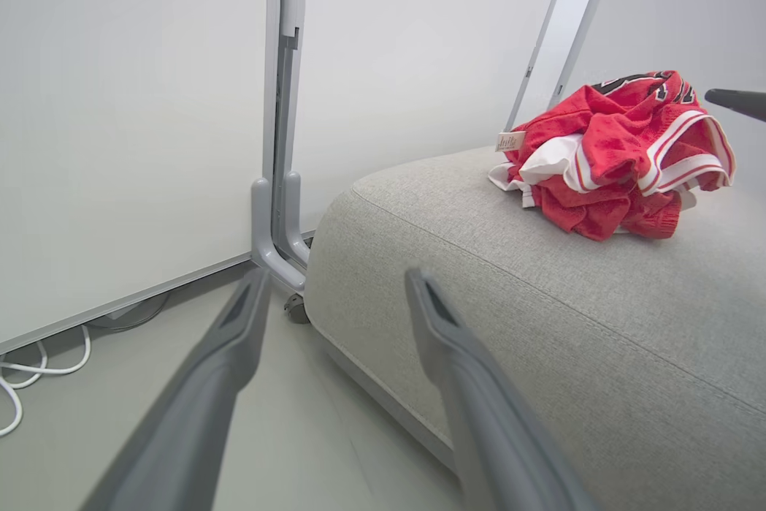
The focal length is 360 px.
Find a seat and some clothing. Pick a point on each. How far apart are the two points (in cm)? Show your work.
Seat: at (538, 305), depth: about 31.5 cm
Clothing: at (613, 154), depth: about 31.6 cm
Gap across the image: about 15.4 cm
Depth gap = 31.6 - 31.5 = 0.1 cm
Straight-line distance = sqrt(gap across the image^2 + depth gap^2) = sqrt(15.4^2 + 0.1^2) = 15.4 cm
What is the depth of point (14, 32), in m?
0.356
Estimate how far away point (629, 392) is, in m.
0.269
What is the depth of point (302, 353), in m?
0.647
